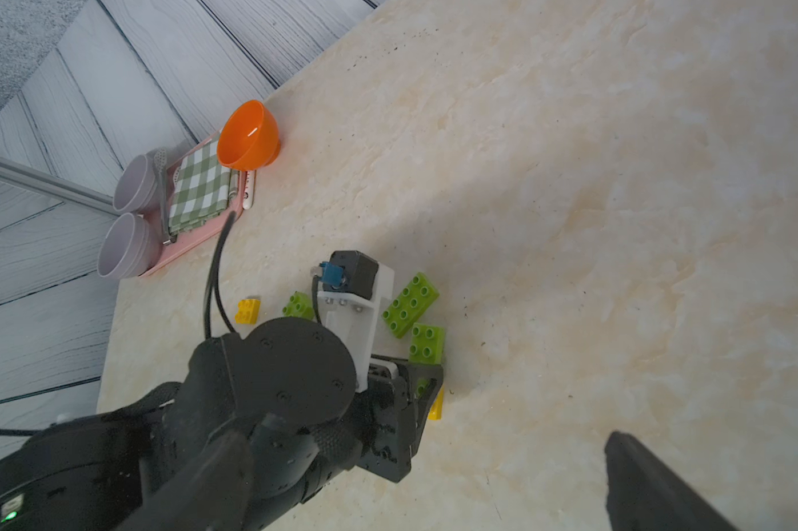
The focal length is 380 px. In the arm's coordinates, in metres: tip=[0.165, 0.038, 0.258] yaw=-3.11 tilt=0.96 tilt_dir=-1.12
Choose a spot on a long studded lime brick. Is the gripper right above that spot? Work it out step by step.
Long studded lime brick: at (418, 294)
Spot straight below the gripper: (592, 410)
Offset right in the image ≈ -0.152 m
Offset up in the image ≈ 0.097 m
Image right, in the arm's axes = (cos(yaw), sin(yaw)) = (cos(-3.11), sin(-3.11)) = (-1.000, -0.032)
Image up, in the arm's axes = (-sin(yaw), cos(yaw)) = (0.032, -1.000)
Move = offset right · image right + offset up · image up = -0.152 · (-1.000, -0.032) + 0.097 · (0.032, -1.000) = (0.155, -0.092) m
Target = tip + move = (0.165, 0.038) + (0.155, -0.092) = (0.320, -0.054) m
Length of the move = √(0.155² + (-0.092)²) = 0.180 m
Lined up (within 0.02 m)? 0.180 ≥ 0.02, so no
